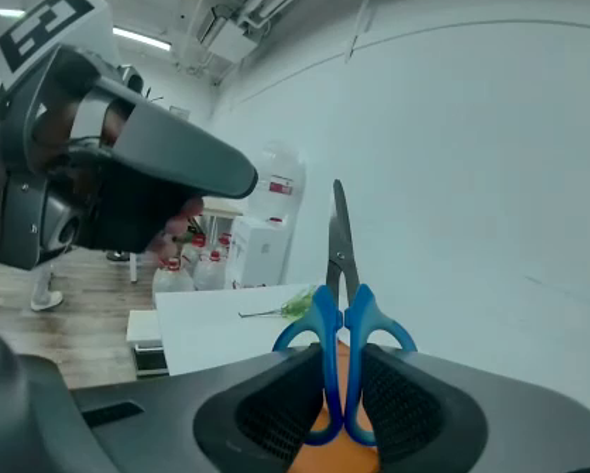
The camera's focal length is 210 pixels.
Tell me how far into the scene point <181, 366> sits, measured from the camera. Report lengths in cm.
It's 34 cm away.

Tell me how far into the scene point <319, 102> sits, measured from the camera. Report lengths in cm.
It's 132 cm away.

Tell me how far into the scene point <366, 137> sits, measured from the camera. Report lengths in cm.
It's 98 cm away.

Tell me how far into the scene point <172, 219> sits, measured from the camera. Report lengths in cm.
It's 14 cm away.

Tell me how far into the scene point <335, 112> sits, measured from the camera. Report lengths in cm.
It's 119 cm away.

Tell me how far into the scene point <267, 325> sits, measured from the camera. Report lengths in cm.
It's 52 cm away.

